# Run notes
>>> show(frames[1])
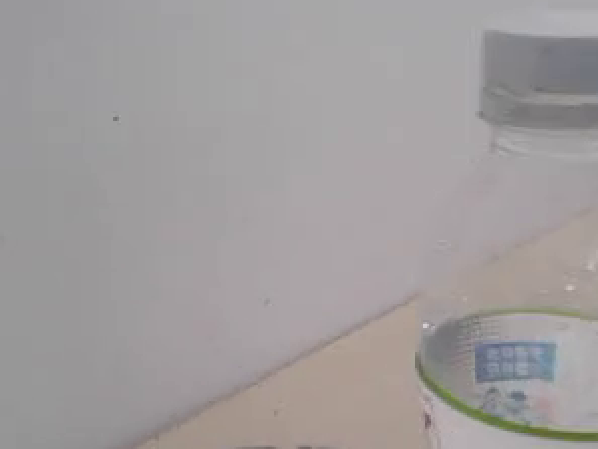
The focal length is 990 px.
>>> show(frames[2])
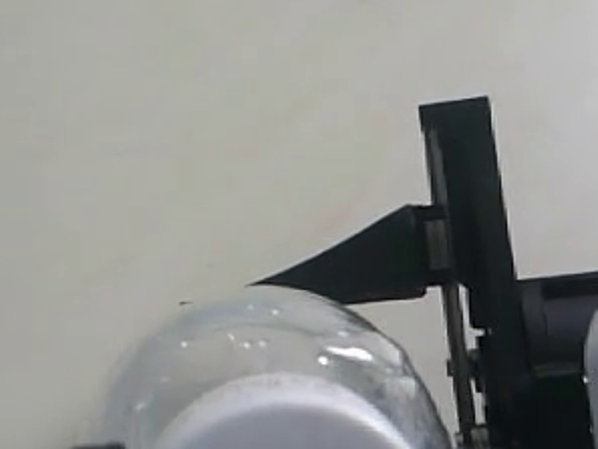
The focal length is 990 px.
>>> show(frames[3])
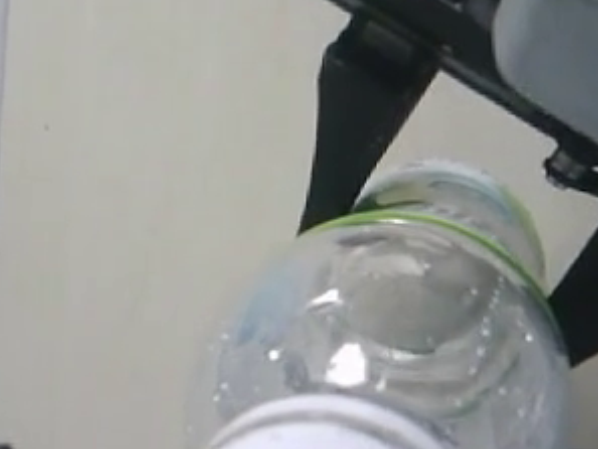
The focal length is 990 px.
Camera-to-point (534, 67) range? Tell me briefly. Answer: 157 millimeters or so.
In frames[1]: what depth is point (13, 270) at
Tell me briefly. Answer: It's about 417 millimeters away.
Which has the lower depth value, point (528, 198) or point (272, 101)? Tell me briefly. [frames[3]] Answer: Point (528, 198), I think.
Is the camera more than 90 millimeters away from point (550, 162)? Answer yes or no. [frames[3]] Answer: Yes
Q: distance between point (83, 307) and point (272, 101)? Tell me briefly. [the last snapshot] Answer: The distance is about 120 millimeters.
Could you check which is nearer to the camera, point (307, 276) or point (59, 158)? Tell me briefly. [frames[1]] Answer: Point (59, 158) sits closer.
